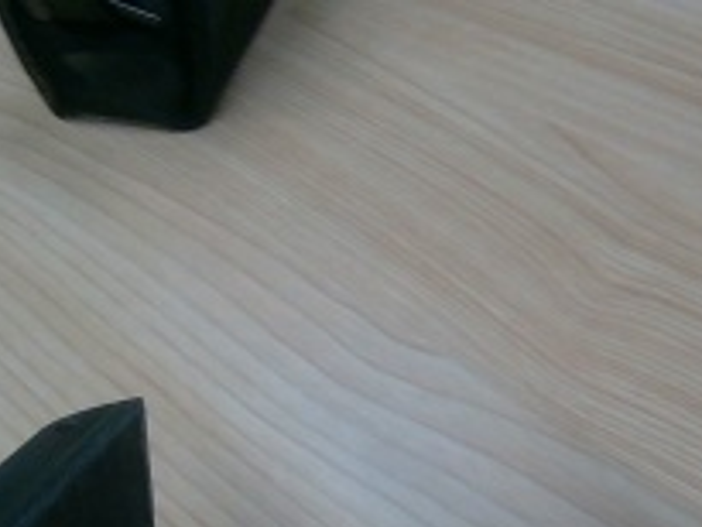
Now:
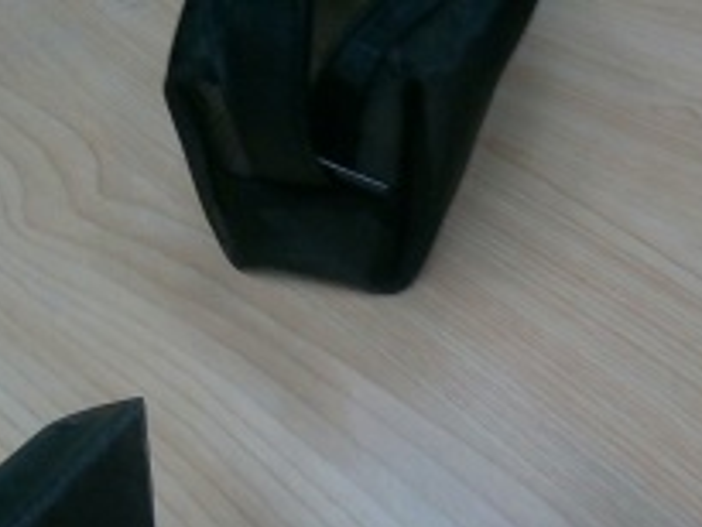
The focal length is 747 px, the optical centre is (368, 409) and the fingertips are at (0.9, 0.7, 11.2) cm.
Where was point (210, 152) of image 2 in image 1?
[15, 4]
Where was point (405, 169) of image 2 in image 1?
[178, 3]
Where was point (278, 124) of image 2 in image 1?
out of view
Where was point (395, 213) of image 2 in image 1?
[178, 49]
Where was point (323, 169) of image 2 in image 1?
[105, 6]
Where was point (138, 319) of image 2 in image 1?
out of view
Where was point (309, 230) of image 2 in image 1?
[111, 75]
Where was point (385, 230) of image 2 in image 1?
[175, 70]
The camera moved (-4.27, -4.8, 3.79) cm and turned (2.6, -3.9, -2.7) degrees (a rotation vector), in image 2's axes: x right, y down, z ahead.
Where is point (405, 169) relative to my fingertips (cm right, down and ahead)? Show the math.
Match in image 1: (178, 3)
Lens distortion: small
Without the rotation = (178, 3) rotated by (-2.6, 3.9, 2.7) degrees = (253, 44)
Parallax in x = 253 - 405 = -152 px
Pixels from centre = 253 - 368 = -115 px
Depth = (focal length * move right - pixels from centre * move ahead) / parallax = (747 * (-4.27) - (-115) * 3.79) / (-152) = (-3189.69 - (-435.85)) / (-152) = -2753.84 / (-152) = 18.1 cm
Right of the camera = (x - centre x) * depth / focal length = (405 - 368) * 18.1 / 747 = 0.9 cm
Down from the camera = (y - centre y) * depth / focal length = (169 - 409) * 18.1 / 747 = -5.8 cm
From the fingertips = (right, down, depth) - fingertips = (0.9, -5.8, 18.1) - (0.9, 0.7, 11.2) = (0.0, -6.5, 6.9) cm
Would closing now pinch that exact spot? no
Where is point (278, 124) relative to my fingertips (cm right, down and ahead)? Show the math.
Match in image 1: out of view, so can't triangulate
Depth by eye: about 16.3 cm
Right of the camera = (x - centre x) * depth / focal length = (278 - 368) * 16.3 / 747 = -2.0 cm
Down from the camera = (y - centre y) * depth / focal length = (124 - 409) * 16.3 / 747 = -6.2 cm
From the fingertips = (right, down, depth) - fingertips = (-2.0, -6.2, 16.3) - (0.9, 0.7, 11.2) = (-2.9, -6.9, 5.1) cm
Would closing now pinch that exact spot? no
